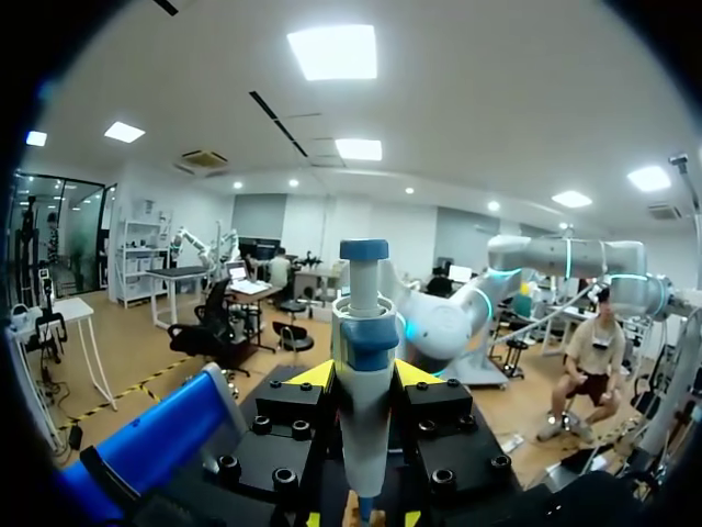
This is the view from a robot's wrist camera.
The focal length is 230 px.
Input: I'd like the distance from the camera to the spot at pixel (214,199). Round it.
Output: 4.9 metres.
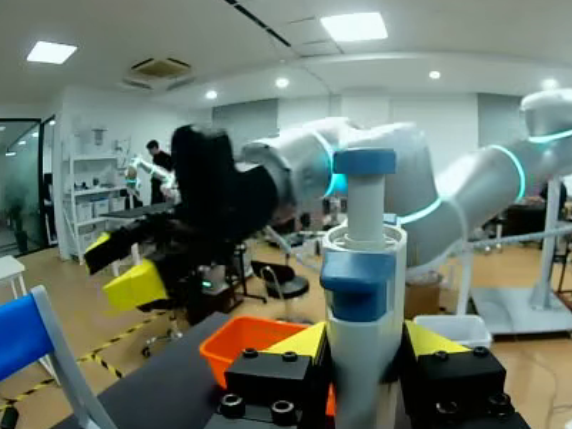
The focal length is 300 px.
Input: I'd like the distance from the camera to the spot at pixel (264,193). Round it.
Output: 0.3 metres.
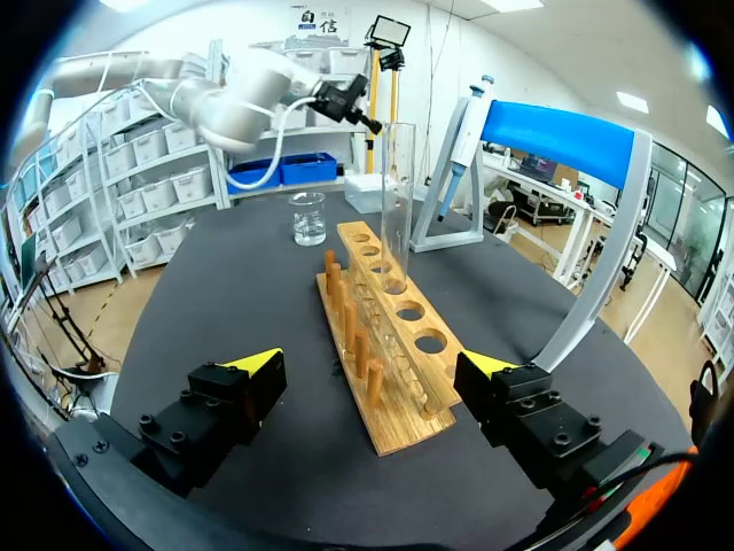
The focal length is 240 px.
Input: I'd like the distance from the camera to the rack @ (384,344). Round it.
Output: 0.2 metres.
